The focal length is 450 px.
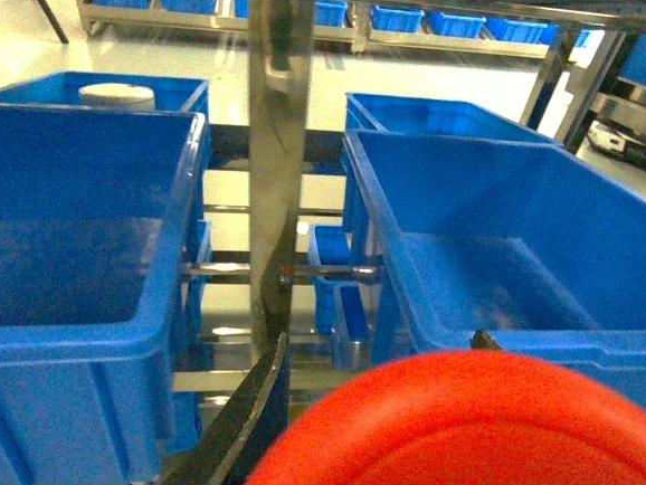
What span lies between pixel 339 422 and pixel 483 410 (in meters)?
0.038

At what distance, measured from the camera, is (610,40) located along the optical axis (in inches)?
37.42

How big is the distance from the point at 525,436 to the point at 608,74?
3.812 feet

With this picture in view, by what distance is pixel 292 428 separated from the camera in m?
0.068

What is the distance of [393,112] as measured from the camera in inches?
42.58

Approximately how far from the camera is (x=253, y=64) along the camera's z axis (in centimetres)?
28.6

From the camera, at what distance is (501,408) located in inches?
3.06

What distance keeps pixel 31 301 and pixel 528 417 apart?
60.1 centimetres

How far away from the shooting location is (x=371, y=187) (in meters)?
0.490

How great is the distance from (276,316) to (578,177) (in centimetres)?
49.8

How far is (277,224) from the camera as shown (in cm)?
35.2

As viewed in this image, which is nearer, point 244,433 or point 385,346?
point 244,433

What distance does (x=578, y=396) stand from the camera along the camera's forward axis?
0.064 metres

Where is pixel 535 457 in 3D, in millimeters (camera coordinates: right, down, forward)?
(34, 34, 69)

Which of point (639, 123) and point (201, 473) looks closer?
point (201, 473)

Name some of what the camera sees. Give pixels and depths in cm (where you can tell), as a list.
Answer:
- red button [474, 441]: 6.1 cm
- steel shelf post [278, 151]

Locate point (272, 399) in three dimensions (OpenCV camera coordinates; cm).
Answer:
(-0.9, 2.8, 7.9)
